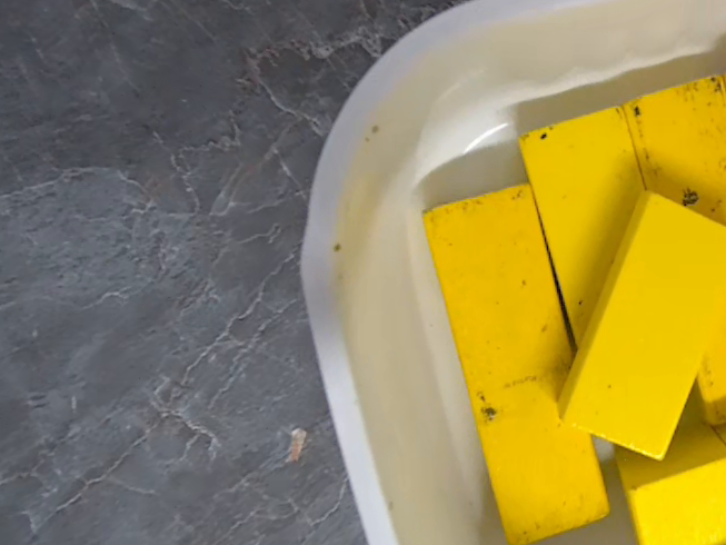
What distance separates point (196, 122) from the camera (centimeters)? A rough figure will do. 23 centimeters
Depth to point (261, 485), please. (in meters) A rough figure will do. 0.24 meters
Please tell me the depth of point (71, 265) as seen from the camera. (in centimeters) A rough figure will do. 24 centimeters
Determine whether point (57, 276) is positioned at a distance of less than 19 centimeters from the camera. no
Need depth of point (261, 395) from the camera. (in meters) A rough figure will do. 0.23 meters
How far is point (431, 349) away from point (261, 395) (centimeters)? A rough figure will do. 5 centimeters
